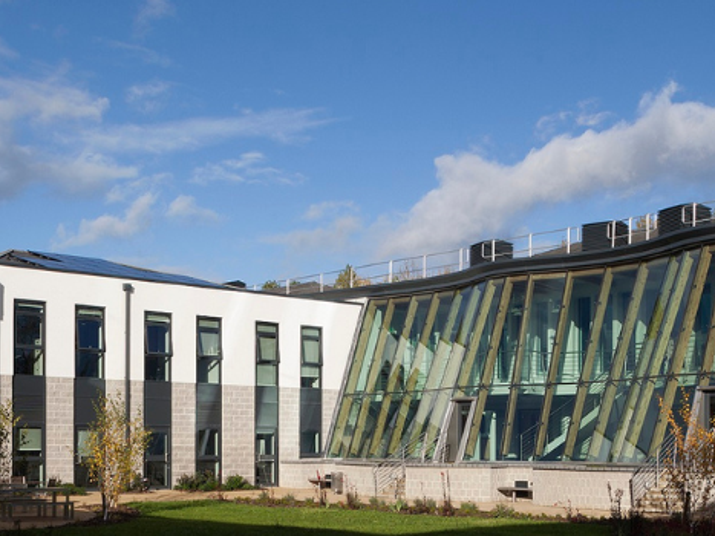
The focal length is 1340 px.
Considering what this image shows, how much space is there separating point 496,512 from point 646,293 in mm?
8479

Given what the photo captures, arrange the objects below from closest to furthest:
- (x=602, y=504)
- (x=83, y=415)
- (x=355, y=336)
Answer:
(x=602, y=504) → (x=83, y=415) → (x=355, y=336)

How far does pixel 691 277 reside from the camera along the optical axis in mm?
32521

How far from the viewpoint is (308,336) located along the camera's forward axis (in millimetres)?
44760

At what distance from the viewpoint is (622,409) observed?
1291 inches

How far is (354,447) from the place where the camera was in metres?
42.0

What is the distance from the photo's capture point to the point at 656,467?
29.8 meters

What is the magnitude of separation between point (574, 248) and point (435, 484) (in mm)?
8544

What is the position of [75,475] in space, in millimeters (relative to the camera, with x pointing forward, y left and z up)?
(38130, 7792, -5766)

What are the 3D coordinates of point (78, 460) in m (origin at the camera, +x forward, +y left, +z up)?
(38.12, 7.71, -5.34)

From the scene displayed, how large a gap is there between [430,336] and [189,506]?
11.4 metres

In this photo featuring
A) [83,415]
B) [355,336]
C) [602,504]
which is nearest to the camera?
[602,504]

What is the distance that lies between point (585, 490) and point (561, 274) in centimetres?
780

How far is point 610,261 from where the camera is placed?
36.0 meters

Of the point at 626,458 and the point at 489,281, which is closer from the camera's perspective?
the point at 626,458

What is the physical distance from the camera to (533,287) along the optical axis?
125 ft

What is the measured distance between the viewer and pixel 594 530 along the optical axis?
24.4 metres

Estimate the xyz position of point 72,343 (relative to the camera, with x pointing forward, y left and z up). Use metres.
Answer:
(38.39, 7.93, -2.12)

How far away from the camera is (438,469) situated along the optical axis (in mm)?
36287

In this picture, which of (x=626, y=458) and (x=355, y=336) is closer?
(x=626, y=458)

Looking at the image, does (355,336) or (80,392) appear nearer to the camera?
(80,392)

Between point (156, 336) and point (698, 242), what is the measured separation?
54.7ft

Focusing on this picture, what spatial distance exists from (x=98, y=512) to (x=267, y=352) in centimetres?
1419
